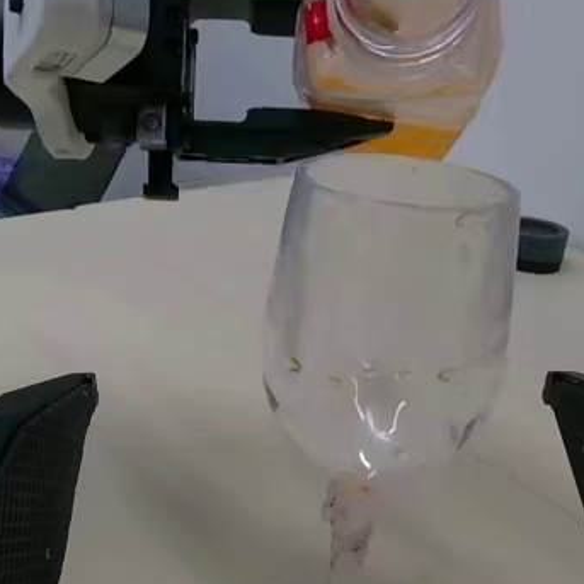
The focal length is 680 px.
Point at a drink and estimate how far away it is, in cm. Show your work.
Position in the image: (399, 108)
Edge pixels: (297, 40), (501, 40)
Size in pixels = 501 − 297 = 204 px
True size ≈ 6.2 cm
Depth = focal length × true size / size in pixels = 680 × 6.2 / 204 = 20.7 cm
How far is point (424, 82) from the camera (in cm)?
20.5
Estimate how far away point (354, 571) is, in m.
0.238
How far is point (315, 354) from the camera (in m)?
0.183
